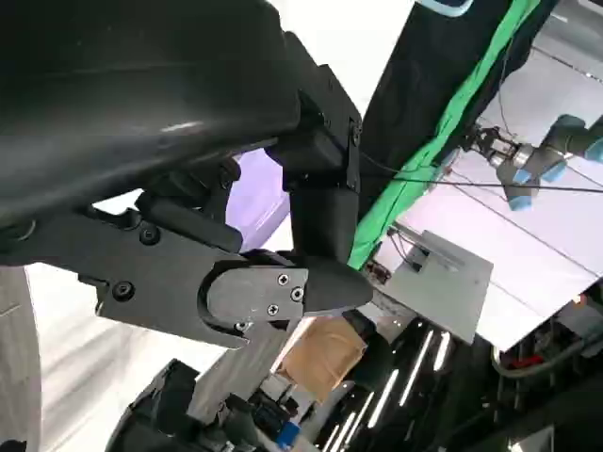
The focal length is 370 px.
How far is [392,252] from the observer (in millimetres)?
2447

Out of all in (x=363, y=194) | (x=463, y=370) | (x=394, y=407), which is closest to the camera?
(x=363, y=194)

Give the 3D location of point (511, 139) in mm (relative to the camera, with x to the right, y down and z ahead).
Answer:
(643, -277, 1157)

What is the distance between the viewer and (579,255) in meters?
1.967

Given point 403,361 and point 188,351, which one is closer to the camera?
point 188,351

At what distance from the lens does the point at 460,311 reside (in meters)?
1.382

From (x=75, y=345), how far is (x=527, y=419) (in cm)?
395.1

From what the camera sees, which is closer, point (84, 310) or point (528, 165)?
point (84, 310)

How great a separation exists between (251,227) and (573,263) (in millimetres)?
2170

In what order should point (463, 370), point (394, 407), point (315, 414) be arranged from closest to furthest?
point (463, 370)
point (394, 407)
point (315, 414)

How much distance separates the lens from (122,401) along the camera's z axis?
449 mm

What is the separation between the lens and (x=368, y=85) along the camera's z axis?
562 mm

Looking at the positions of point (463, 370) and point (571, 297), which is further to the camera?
point (463, 370)

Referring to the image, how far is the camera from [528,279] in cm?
211.4

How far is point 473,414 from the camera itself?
4.055 metres

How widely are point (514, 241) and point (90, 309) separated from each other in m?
2.258

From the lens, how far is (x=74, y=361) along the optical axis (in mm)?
307

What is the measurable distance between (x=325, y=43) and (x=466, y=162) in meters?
1.937

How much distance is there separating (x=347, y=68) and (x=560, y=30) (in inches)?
53.74

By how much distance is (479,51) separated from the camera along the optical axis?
0.726 metres

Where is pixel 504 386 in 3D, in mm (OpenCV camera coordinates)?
(2005, 1620, 3720)

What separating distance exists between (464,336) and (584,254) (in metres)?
1.165

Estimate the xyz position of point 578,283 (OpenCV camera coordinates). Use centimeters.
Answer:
(148.2, 31.0, 200.3)
